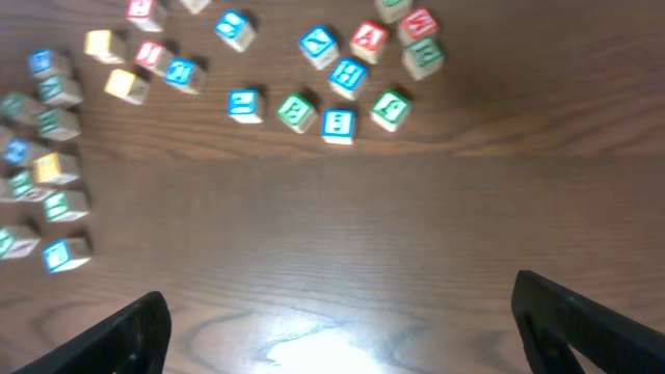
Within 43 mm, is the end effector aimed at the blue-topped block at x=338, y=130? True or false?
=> True
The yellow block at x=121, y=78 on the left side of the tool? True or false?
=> True
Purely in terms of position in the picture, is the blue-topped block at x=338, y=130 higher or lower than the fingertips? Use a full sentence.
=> In the picture, the blue-topped block at x=338, y=130 appears higher than the fingertips.
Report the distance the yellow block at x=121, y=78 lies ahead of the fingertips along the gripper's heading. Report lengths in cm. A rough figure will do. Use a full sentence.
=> Along the tool axis, the yellow block at x=121, y=78 sits beyond the tool tip by 36 cm.
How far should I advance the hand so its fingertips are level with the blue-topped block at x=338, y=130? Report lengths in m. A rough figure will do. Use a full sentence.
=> The remaining forward travel before the fingers are even with the blue-topped block at x=338, y=130 is 0.28 m.
